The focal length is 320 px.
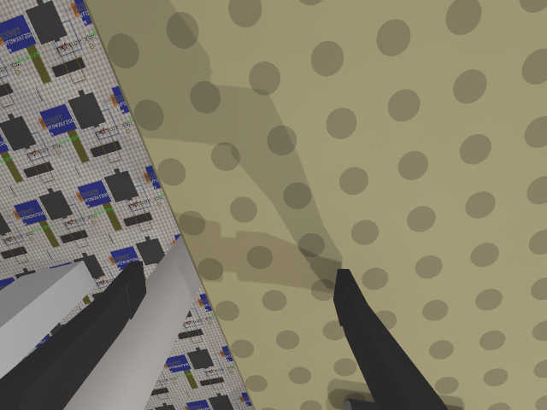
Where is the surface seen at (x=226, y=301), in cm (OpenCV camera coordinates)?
(-2.3, 4.7, 15.5)

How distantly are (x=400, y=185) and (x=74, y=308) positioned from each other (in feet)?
4.80

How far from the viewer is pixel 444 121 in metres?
0.12

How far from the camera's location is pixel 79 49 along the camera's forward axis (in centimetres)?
94.2

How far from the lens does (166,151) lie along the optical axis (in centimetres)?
13.2

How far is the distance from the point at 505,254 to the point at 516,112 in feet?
0.20

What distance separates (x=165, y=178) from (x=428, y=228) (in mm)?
115

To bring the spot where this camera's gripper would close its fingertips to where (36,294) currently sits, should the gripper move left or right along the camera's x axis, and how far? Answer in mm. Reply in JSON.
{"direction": "left", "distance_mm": 722}

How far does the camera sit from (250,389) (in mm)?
173

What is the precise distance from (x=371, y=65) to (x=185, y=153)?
80 millimetres

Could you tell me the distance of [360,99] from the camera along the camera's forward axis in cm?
12.2

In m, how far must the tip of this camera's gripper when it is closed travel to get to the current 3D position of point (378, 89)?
0.10

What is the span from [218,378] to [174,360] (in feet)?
0.65

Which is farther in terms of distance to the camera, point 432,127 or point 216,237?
point 216,237

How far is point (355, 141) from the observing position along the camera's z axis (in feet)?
0.42

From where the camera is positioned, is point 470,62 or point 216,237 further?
point 216,237

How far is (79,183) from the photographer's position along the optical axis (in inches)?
42.59

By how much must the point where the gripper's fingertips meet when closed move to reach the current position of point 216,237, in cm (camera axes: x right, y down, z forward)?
(-1.1, -1.9, 0.1)

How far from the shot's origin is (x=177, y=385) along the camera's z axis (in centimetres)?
136.7

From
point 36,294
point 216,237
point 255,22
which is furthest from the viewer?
point 36,294

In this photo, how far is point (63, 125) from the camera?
101.9cm

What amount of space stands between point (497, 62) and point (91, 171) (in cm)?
117.4

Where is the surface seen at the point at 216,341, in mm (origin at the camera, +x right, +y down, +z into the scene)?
(-227, 546, 1278)

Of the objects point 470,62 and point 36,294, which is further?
point 36,294

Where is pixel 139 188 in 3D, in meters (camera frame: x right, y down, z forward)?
(-0.451, -0.056, 1.078)

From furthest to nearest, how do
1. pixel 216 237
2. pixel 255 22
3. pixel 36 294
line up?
pixel 36 294, pixel 216 237, pixel 255 22
